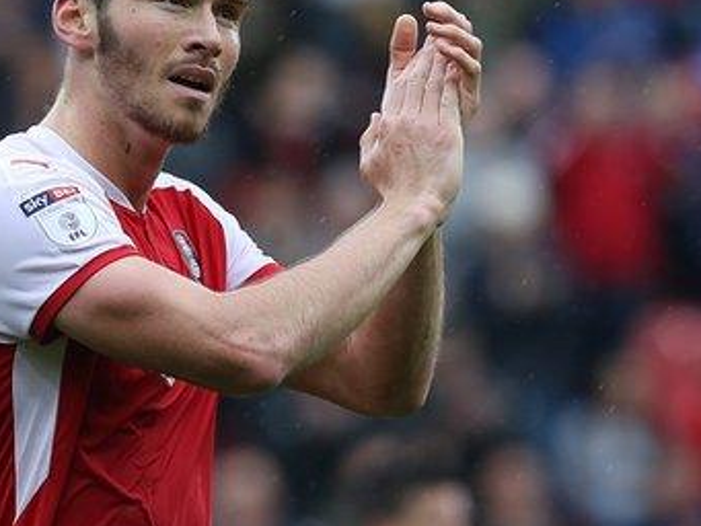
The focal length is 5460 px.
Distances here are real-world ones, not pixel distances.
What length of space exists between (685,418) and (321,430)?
2578 mm

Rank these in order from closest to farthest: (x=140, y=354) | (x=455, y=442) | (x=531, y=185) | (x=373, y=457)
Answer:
(x=140, y=354) → (x=373, y=457) → (x=455, y=442) → (x=531, y=185)

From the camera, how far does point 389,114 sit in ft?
30.8

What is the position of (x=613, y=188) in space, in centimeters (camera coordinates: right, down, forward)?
(126, -36, 2618)

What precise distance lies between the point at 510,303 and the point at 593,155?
135cm

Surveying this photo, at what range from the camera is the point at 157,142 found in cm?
938

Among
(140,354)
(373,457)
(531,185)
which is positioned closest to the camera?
(140,354)

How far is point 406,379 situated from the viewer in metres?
10.1

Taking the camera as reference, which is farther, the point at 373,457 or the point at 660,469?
the point at 660,469

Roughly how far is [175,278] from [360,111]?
17260 mm

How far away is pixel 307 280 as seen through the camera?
28.8ft

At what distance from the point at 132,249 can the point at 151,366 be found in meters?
0.31

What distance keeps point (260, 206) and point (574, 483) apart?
6.61ft

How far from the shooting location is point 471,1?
1076 inches

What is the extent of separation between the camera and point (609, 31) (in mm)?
27189

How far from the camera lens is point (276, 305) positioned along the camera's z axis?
28.7 feet

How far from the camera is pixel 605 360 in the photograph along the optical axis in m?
25.4

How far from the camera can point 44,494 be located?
354 inches

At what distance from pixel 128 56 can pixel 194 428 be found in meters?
0.66

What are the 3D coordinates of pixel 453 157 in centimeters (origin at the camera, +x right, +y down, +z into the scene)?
(17, -18, 929)

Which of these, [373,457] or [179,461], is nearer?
[179,461]

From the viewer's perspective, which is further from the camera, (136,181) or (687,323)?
(687,323)

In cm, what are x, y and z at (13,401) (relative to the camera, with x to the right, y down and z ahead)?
(-56, 23, 900)
